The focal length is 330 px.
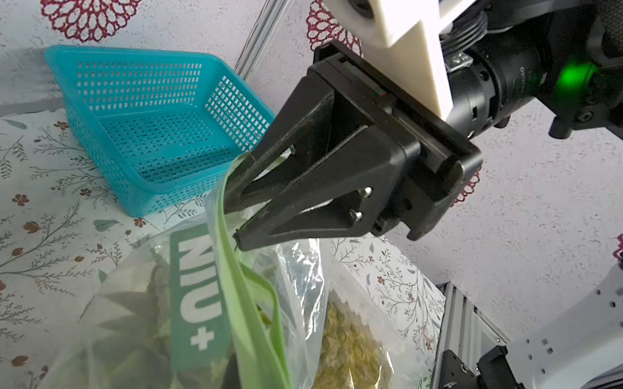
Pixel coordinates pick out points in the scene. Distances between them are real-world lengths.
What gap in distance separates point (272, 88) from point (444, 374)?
71.8cm

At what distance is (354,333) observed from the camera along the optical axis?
1.243ft

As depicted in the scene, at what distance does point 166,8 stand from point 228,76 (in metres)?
0.16

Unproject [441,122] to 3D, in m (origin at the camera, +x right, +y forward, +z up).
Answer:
(0.055, 0.153, 0.030)

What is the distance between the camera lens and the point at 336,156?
0.15m

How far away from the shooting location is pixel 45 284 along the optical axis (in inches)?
12.04

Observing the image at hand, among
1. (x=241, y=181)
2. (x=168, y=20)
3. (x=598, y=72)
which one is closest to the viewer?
(x=241, y=181)

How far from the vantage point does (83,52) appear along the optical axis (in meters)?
0.42

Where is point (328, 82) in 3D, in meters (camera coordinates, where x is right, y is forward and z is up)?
(0.007, 0.164, 0.053)

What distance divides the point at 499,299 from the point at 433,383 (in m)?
0.33

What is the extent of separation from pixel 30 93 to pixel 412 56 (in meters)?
0.56

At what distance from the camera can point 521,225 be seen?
29.48 inches

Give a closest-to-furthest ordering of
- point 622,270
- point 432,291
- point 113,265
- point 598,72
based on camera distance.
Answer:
point 598,72 → point 113,265 → point 622,270 → point 432,291

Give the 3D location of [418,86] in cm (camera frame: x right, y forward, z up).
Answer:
(4.5, 14.8, 4.4)

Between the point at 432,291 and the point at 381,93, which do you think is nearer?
the point at 381,93

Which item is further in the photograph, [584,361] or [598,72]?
[584,361]

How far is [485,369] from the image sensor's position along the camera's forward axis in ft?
1.71

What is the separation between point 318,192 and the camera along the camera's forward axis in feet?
0.47

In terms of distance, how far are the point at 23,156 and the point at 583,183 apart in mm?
920

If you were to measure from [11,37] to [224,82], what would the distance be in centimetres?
35.9

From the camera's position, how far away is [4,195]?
0.33 metres

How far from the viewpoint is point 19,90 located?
41.7cm
